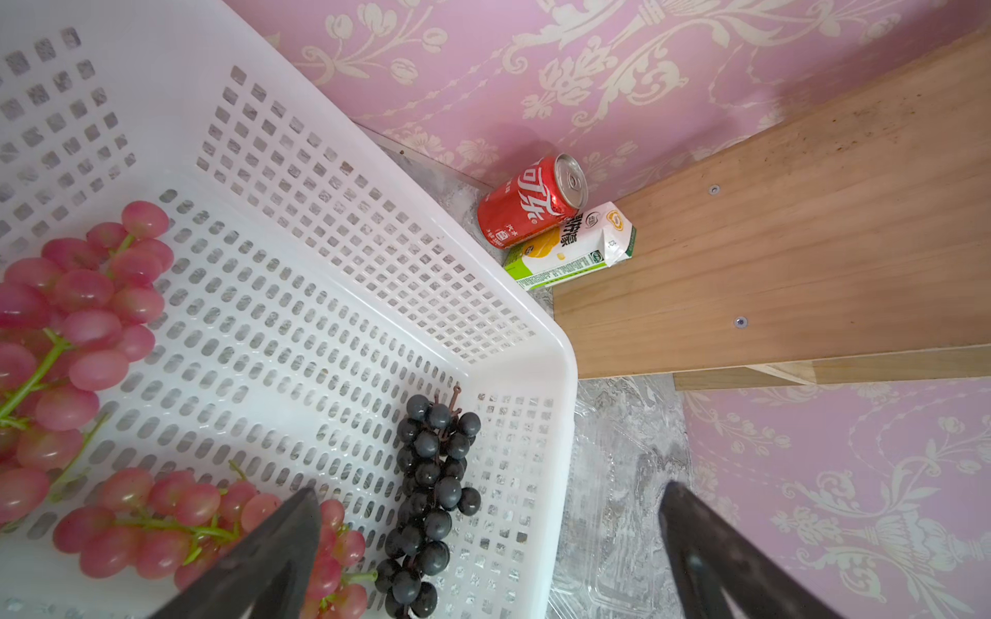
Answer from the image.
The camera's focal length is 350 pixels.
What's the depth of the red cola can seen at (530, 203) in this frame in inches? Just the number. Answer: 13.7
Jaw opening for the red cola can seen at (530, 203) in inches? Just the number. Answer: 2.4
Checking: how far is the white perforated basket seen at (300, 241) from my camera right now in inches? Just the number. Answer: 10.0
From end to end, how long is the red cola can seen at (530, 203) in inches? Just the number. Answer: 4.8
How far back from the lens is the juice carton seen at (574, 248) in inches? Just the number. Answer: 14.0
